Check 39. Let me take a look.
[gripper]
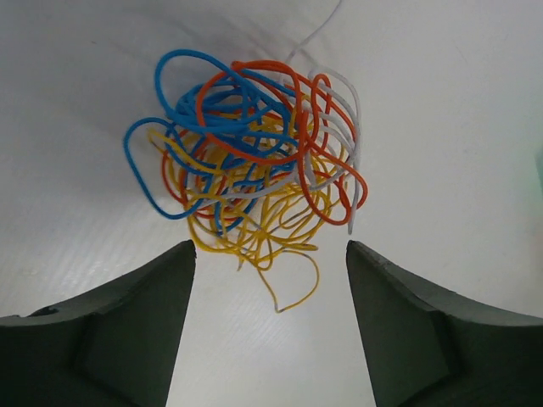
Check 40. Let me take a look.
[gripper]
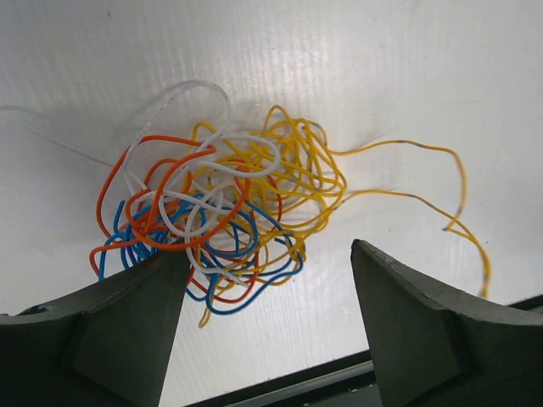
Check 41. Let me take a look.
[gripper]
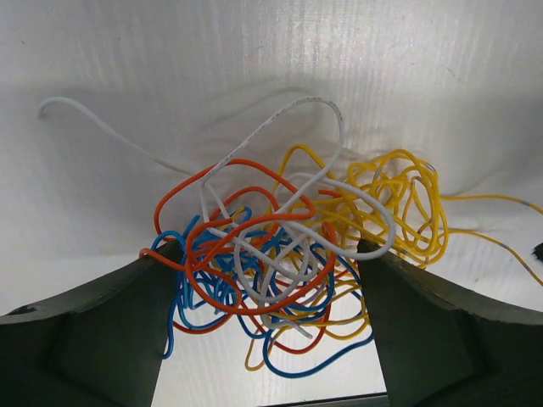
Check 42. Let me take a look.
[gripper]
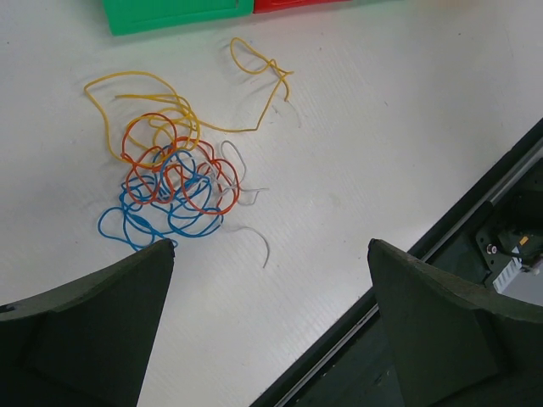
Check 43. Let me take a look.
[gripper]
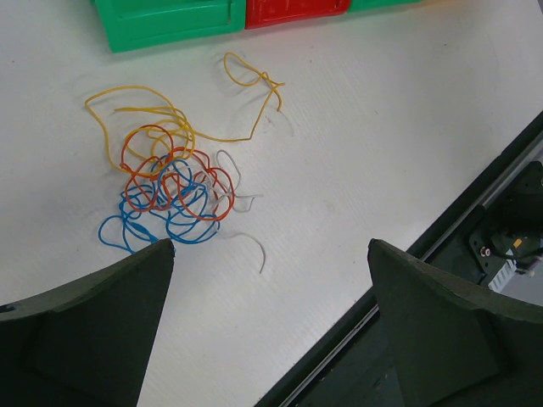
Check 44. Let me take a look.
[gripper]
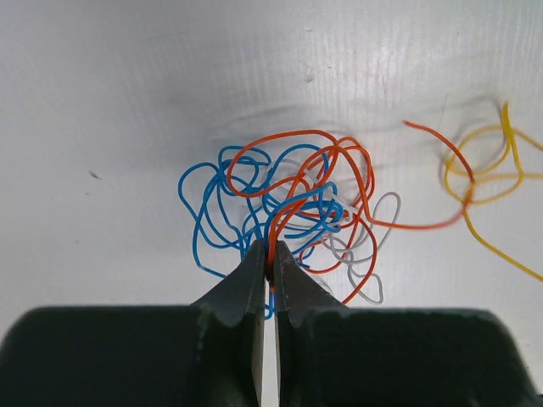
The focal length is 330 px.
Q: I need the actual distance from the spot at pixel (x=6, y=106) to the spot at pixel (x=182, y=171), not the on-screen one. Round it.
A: About 10 cm, straight-line.
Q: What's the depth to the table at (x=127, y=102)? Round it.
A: It's about 17 cm away.
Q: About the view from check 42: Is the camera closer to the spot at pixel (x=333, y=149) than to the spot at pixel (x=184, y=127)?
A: no
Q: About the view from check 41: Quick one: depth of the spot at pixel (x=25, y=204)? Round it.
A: I'd say 13 cm.
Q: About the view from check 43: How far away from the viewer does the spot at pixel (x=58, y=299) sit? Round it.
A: Roughly 8 cm from the viewpoint.
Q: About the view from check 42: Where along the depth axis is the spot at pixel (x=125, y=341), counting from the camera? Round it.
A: Roughly 10 cm from the viewpoint.
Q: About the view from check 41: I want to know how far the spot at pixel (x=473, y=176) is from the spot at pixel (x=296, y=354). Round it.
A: Straight line: 13 cm.
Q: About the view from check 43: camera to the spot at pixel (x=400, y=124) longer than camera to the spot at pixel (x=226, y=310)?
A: yes
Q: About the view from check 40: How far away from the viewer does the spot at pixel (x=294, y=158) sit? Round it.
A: Around 17 cm.
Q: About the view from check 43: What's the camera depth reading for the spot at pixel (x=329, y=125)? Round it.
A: Estimated at 38 cm.
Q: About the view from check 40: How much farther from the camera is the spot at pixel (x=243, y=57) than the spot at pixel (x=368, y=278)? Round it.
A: 3 cm more distance.
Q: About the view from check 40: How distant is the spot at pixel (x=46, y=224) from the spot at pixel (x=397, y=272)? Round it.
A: Somewhere around 16 cm.
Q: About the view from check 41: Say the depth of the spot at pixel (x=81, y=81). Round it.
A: It's 11 cm away.
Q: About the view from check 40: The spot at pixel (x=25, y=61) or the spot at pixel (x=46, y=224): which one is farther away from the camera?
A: The spot at pixel (x=46, y=224) is farther.
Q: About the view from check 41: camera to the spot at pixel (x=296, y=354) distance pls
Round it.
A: 19 cm, roughly.
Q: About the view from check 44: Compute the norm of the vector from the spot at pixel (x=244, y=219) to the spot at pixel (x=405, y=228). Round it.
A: approx 10 cm
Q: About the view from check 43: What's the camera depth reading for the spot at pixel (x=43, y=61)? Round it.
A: Maybe 27 cm.
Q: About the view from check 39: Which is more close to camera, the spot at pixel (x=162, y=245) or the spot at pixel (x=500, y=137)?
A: Pretty sure it's the spot at pixel (x=162, y=245).
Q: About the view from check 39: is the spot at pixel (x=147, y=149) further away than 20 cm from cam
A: no
